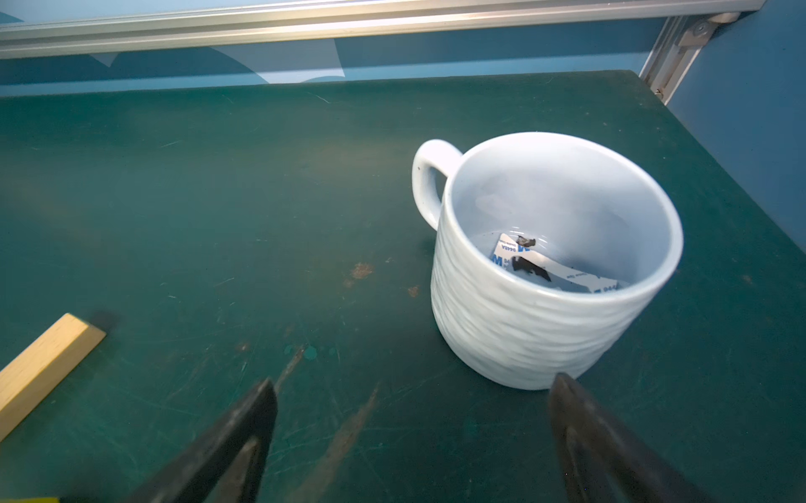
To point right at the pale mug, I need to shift 8.3 cm to the right and 3.7 cm up.
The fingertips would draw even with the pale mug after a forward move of 9.0 cm.
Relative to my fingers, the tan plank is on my left.
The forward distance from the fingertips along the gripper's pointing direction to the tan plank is 7.1 cm.
